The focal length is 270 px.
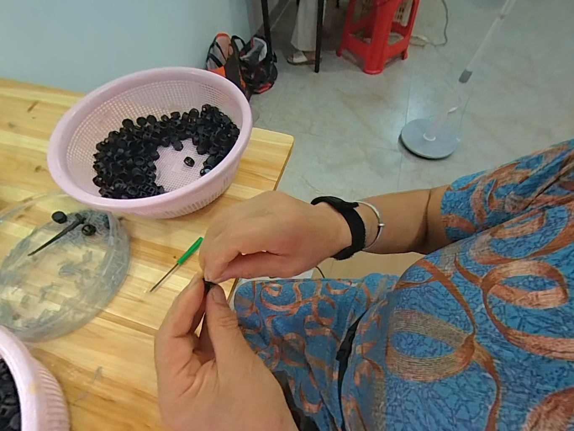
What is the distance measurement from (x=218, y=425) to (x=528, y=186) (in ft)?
0.949

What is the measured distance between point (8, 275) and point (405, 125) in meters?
1.723

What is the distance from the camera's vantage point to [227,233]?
0.180 meters

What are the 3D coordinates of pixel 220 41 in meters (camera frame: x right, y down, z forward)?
(-0.375, -0.984, 1.521)

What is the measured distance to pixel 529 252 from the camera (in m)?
0.187

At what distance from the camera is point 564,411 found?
0.425 feet

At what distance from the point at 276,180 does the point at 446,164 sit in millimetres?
1378

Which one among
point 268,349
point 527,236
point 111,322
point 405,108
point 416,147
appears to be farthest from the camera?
point 405,108

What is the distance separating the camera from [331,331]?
51.8cm

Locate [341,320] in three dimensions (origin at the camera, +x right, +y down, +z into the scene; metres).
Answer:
(0.107, 0.204, 0.525)

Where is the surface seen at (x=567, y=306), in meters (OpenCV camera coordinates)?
(0.154, 0.050, 0.148)

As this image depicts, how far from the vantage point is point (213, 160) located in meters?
0.451

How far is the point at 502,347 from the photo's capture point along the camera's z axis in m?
0.166

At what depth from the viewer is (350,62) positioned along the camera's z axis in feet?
6.102

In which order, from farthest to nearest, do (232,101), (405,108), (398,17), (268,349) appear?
(398,17) > (405,108) > (268,349) > (232,101)

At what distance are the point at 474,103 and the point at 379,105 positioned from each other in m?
0.534

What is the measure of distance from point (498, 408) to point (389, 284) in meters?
0.387

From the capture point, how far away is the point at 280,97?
5.933ft

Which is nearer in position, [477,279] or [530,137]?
[477,279]

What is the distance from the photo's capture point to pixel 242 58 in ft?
5.913

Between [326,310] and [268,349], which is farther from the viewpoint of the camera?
[268,349]

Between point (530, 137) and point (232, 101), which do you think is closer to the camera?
point (232, 101)

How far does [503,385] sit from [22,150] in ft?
2.517
